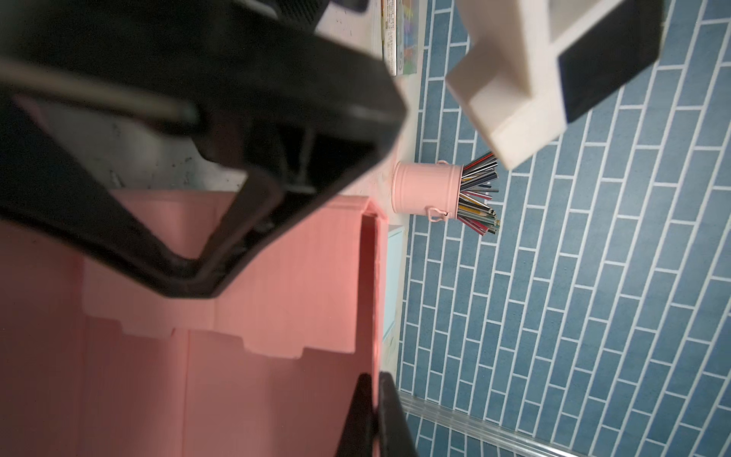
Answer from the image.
nearer of point (487, 413) and point (636, 182): point (636, 182)
point (435, 55) depth estimate (cm): 59.4
range to point (67, 123) (cm): 8.8
closer: point (108, 395) or point (498, 343): point (108, 395)
point (642, 218) camera range (cm): 52.1
